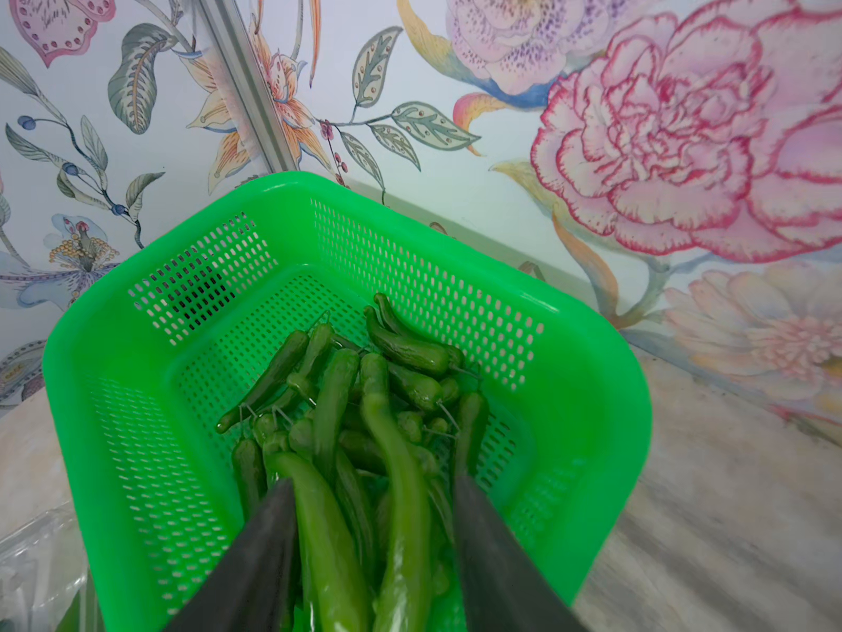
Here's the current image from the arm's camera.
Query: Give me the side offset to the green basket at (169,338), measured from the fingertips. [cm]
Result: 20.0 cm to the left
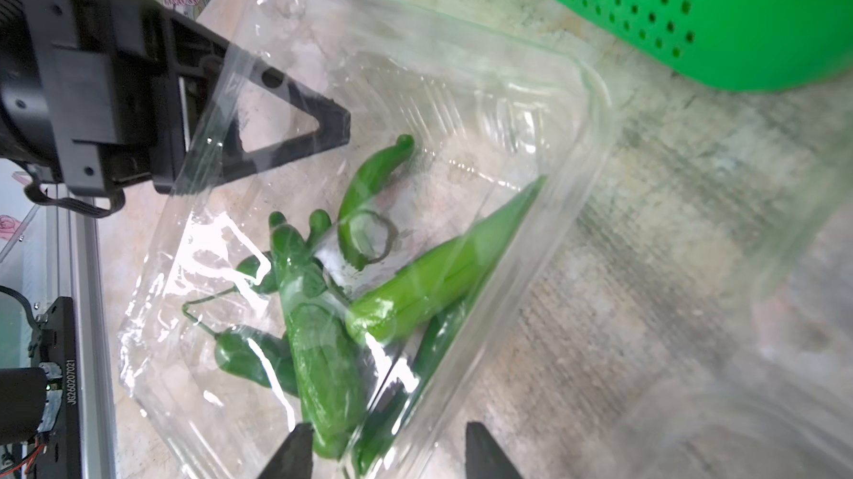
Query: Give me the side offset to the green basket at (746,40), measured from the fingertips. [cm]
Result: 11.3 cm to the right
